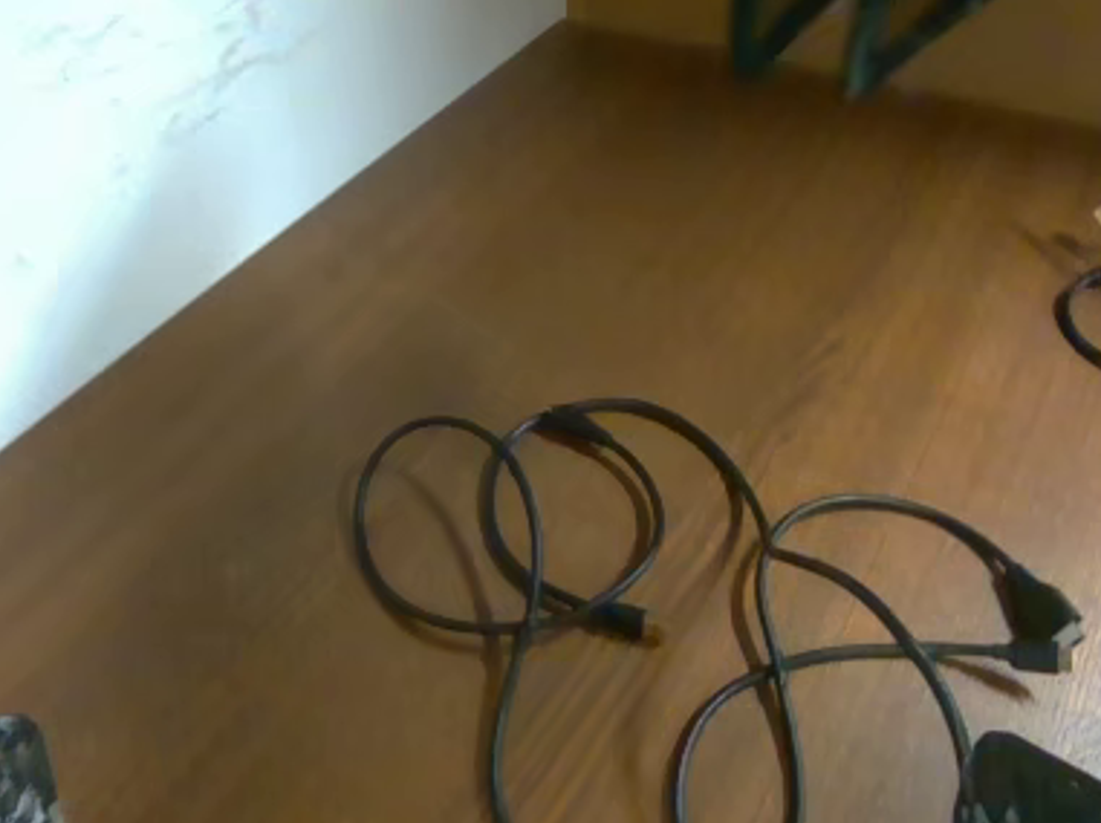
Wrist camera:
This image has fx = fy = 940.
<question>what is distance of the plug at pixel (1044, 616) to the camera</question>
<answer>45.7cm</answer>
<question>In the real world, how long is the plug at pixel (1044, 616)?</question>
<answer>4.6cm</answer>
